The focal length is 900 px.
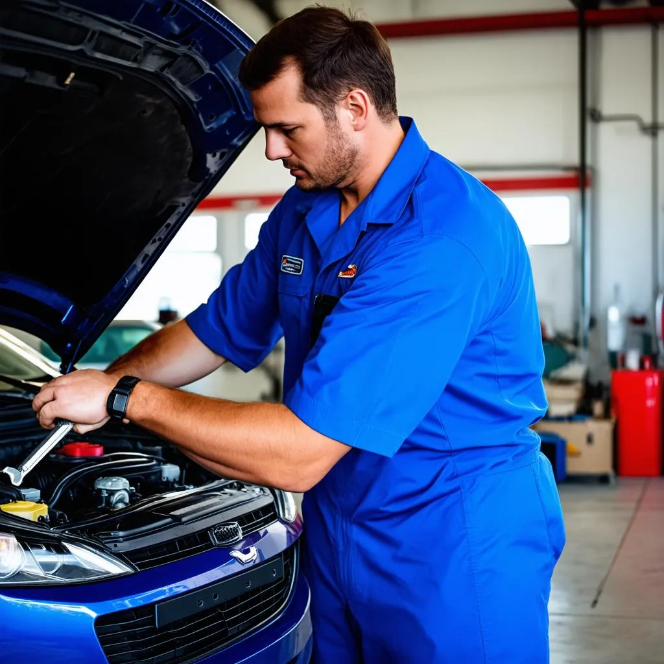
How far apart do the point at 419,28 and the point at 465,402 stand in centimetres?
760

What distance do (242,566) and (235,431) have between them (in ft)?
2.09

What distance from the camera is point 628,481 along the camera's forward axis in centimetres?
651

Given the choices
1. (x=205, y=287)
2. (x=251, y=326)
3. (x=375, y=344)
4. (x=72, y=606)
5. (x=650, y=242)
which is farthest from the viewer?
(x=205, y=287)

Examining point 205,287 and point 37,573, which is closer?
point 37,573

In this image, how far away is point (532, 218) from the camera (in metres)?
8.41

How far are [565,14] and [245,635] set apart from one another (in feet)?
24.6

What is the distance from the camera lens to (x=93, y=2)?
1.58 m

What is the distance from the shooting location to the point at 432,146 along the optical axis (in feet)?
28.0

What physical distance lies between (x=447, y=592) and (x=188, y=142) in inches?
47.6

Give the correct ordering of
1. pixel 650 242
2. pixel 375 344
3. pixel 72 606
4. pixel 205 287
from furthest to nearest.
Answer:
pixel 205 287
pixel 650 242
pixel 72 606
pixel 375 344

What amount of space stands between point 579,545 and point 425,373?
3.62 meters

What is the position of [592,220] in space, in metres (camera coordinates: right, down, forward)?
(2.36, -1.01, 8.20)

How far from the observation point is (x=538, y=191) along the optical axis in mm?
8344

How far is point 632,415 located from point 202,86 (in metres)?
5.52

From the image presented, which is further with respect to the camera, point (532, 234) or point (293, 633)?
point (532, 234)

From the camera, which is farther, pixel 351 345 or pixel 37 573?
pixel 37 573

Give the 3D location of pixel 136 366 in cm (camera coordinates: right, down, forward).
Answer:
(-41, 7, 188)

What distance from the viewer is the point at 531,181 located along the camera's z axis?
835 centimetres

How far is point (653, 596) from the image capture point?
12.4ft

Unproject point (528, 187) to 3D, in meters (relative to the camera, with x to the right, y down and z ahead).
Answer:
(1.82, -1.34, 8.35)

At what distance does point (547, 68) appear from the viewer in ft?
27.5

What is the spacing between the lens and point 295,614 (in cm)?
191
